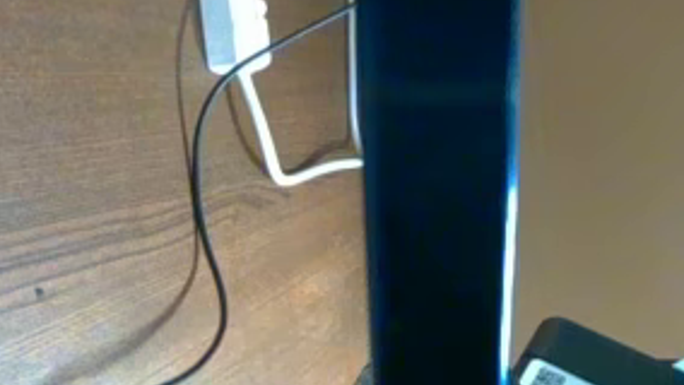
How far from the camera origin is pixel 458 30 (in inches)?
2.08

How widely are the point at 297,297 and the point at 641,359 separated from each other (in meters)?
0.518

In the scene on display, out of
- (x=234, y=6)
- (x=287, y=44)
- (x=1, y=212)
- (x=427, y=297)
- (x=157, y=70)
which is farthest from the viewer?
(x=287, y=44)

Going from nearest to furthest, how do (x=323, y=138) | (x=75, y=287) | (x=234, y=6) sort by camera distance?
(x=75, y=287) < (x=234, y=6) < (x=323, y=138)

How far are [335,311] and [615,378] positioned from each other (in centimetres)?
58.6

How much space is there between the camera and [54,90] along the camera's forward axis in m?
0.424

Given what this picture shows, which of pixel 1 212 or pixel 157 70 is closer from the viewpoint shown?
pixel 1 212

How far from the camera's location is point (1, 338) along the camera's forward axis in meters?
0.385

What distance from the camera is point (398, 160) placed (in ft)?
0.187

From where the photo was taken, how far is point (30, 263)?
403 mm

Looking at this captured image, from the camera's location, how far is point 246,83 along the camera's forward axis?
0.595 metres

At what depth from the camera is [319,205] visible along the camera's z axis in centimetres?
73.2

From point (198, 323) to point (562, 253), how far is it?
0.553m

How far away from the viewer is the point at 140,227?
0.485m

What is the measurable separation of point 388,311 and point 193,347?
48.6 centimetres

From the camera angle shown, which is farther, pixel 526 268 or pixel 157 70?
pixel 526 268

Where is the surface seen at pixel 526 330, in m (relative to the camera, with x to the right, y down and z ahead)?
(0.232, 0.174, 0.978)

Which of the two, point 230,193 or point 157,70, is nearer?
point 157,70

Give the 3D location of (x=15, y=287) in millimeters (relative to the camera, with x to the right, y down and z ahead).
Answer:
(-152, 44, 395)

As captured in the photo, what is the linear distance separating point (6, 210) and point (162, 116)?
0.461ft

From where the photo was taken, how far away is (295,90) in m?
0.705

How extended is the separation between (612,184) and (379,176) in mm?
920

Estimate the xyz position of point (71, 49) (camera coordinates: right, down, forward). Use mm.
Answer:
(-144, -78, 437)
